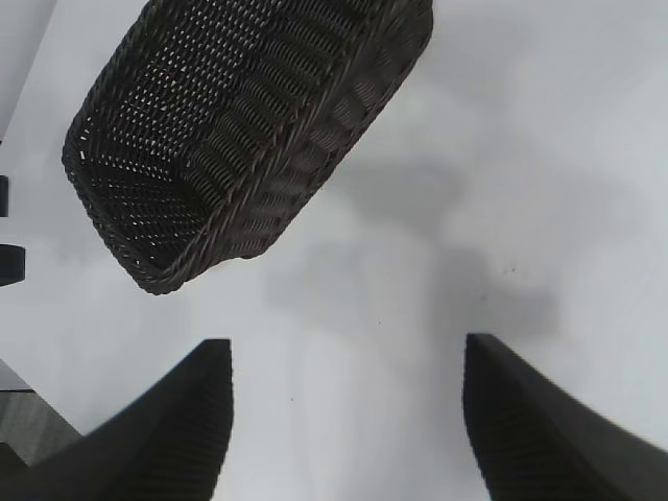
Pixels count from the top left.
(1) Please tell me the depth of point (352, 385) as seen from the camera.
Solution: 34.0 cm.
(2) Quick check: how far is point (352, 385) from point (355, 416)?
Solution: 1.9 cm.
(3) Could you tell me how far apart point (63, 363) and point (414, 84) really are?
Solution: 40.3 cm.
(4) What's the as-the-crow-flies distance from point (447, 262) to point (335, 205)?
Solution: 9.2 cm.
(5) For this image, determine the depth of point (214, 293).
Solution: 40.9 cm.
(6) distance camera point (414, 84)
Solution: 35.3 cm.
(7) Checking: how far is point (355, 416) from my camera right now?
Solution: 33.5 cm.
